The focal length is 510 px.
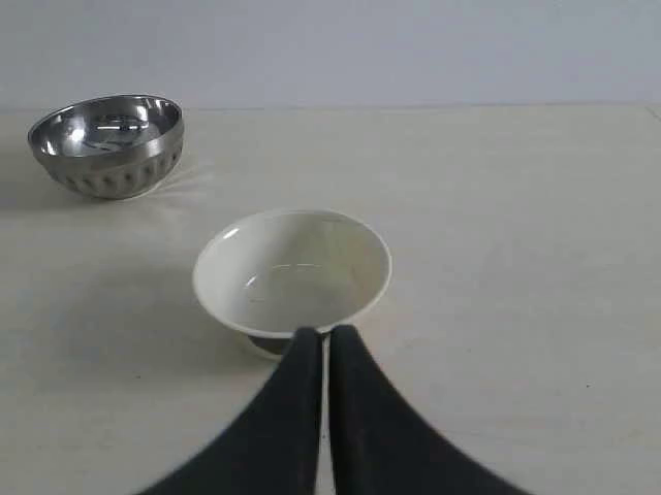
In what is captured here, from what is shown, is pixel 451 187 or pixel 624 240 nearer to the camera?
pixel 624 240

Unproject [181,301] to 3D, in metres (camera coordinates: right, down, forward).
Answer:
(-0.108, 0.055, 0.373)

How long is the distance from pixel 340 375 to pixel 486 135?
0.531 metres

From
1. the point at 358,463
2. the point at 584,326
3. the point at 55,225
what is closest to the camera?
the point at 358,463

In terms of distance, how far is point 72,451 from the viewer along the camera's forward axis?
278mm

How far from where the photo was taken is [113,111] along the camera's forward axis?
0.533m

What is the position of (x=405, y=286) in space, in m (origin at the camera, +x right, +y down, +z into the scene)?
(0.056, 0.044, 0.376)

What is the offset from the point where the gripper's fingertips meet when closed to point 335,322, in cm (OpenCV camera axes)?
(0.5, 3.3, 22.6)

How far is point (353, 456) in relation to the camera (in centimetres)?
6.9

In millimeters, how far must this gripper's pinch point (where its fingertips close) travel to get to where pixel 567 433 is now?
216

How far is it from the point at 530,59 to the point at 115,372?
0.552 metres

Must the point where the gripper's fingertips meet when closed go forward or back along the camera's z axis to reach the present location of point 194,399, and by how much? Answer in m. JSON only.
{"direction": "forward", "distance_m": 0.182}

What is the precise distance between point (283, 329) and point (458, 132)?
0.350 meters

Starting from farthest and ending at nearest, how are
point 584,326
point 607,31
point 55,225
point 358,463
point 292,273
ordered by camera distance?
1. point 607,31
2. point 55,225
3. point 292,273
4. point 584,326
5. point 358,463

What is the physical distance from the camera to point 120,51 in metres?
0.629

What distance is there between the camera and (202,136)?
1.975 ft

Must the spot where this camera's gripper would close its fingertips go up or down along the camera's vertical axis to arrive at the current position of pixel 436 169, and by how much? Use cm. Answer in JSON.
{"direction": "up", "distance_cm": 9.0}

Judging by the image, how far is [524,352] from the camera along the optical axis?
1.056 feet

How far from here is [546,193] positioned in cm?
47.3

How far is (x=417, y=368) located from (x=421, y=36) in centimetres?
42.3

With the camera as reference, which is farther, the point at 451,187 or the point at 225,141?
the point at 225,141

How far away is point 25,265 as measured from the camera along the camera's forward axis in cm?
41.4

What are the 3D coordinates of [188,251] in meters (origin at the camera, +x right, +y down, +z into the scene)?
(-0.116, 0.020, 0.422)

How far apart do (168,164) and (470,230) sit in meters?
0.285

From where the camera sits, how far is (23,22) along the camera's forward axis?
0.611m

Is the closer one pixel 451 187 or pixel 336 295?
pixel 336 295

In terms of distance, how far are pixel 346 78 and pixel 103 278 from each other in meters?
0.380
